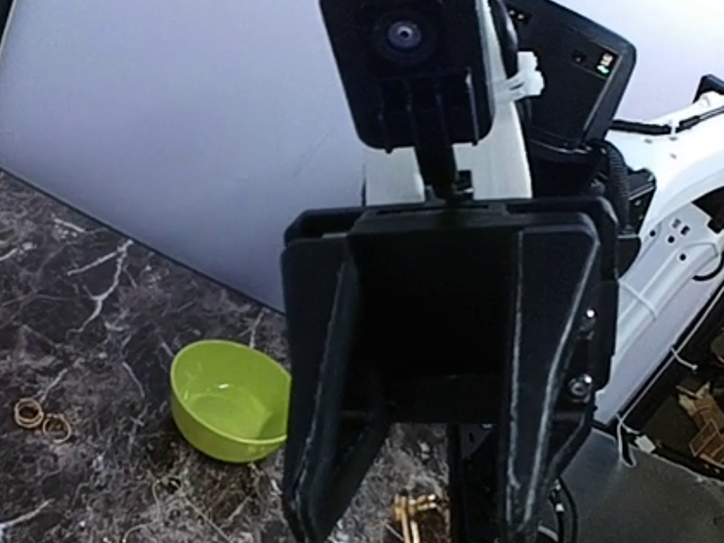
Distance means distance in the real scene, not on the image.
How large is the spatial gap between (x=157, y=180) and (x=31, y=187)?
0.159m

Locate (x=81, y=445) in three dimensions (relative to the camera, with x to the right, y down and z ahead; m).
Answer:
(-0.209, 0.127, 0.393)

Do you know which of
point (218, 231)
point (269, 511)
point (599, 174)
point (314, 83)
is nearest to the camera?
point (599, 174)

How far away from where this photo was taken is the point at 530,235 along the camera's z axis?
149 mm

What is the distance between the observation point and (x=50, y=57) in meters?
0.649

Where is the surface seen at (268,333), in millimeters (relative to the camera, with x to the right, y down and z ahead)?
(-101, 66, 628)

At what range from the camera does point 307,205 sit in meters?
0.690

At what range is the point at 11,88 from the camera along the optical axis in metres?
0.670

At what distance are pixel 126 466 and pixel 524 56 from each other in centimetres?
37.7

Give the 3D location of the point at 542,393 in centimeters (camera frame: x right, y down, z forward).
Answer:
(3.7, 2.5, 11.7)

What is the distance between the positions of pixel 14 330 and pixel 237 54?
0.378 metres

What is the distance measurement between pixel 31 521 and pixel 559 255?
35.9 centimetres

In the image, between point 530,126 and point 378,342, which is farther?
point 530,126

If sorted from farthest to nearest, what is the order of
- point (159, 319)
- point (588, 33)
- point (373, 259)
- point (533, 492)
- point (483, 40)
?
point (159, 319) → point (588, 33) → point (373, 259) → point (483, 40) → point (533, 492)

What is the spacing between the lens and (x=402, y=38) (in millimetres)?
135

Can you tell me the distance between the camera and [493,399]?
178mm

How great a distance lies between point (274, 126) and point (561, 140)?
0.484 meters

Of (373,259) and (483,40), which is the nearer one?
(483,40)

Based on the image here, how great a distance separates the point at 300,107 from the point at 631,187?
17.25 inches

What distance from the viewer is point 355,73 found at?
0.145 meters

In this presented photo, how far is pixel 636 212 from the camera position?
0.287 m

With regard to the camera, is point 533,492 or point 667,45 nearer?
point 533,492

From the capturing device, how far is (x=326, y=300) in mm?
149
